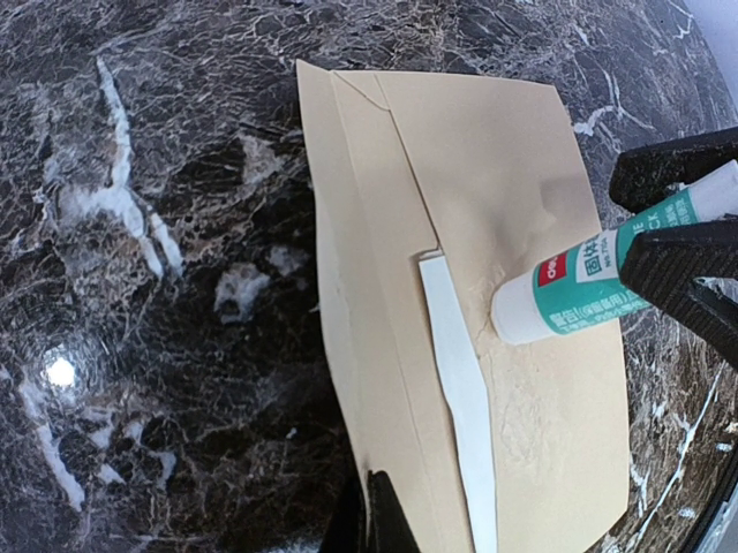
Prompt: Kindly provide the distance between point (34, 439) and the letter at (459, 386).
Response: 12.6 cm.

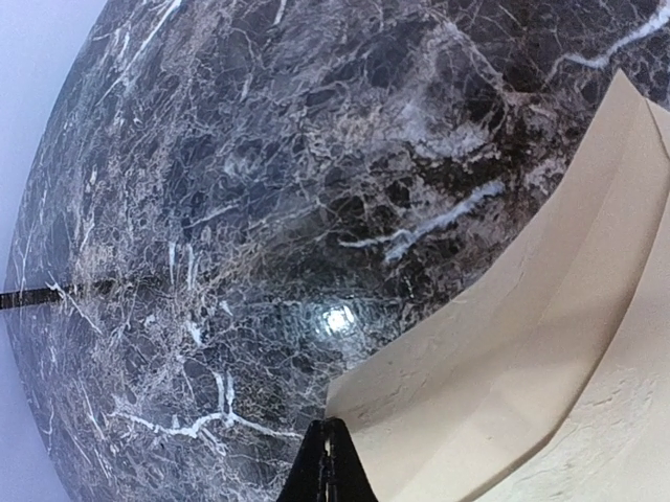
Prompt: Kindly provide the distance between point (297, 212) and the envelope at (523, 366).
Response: 9.8 cm.

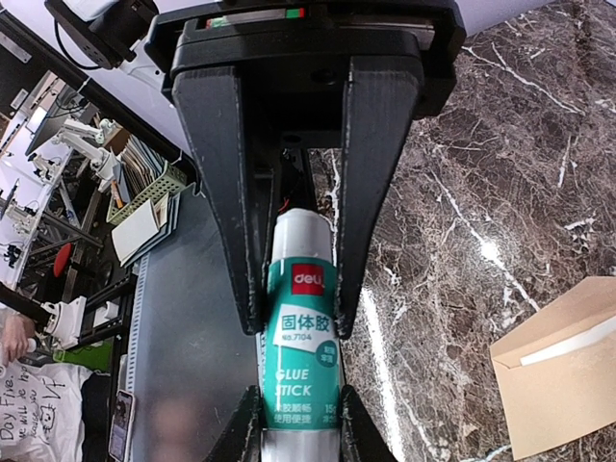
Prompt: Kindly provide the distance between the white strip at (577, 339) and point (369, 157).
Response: 31.6 cm.

